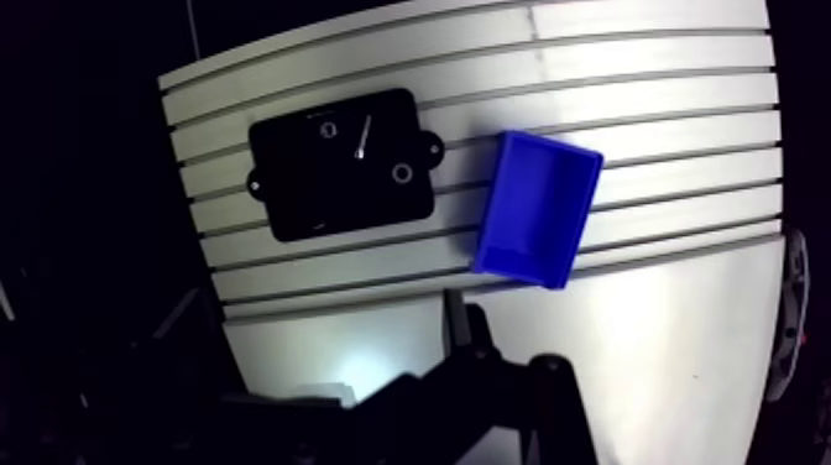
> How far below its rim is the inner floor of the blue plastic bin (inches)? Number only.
3
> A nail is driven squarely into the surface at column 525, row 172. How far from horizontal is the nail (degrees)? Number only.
88
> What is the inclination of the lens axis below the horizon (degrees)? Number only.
74
